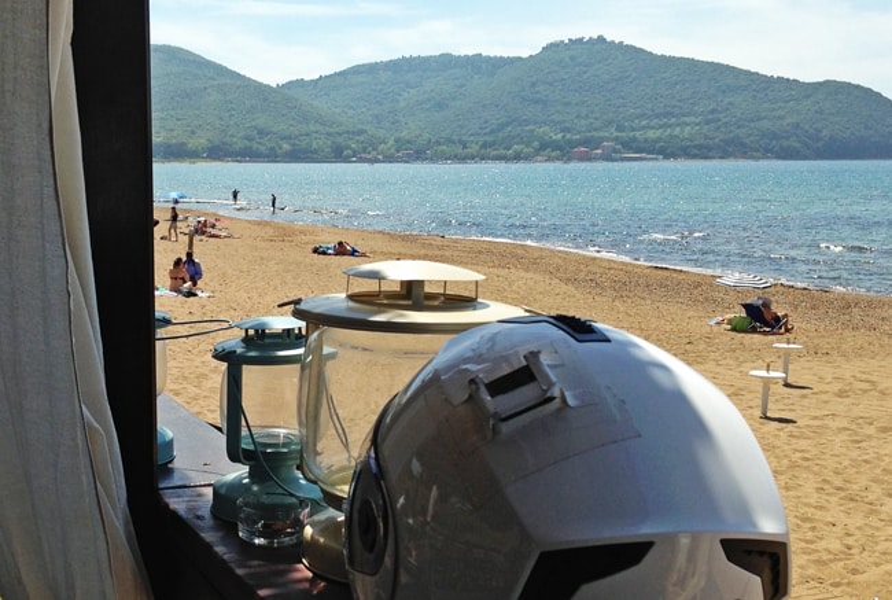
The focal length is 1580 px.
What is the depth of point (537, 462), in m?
1.712
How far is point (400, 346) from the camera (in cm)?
179.9
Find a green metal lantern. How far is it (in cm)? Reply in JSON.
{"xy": [261, 412], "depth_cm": 189.3}
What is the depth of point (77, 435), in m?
1.849
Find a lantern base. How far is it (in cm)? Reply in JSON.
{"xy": [258, 486], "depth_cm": 188.4}
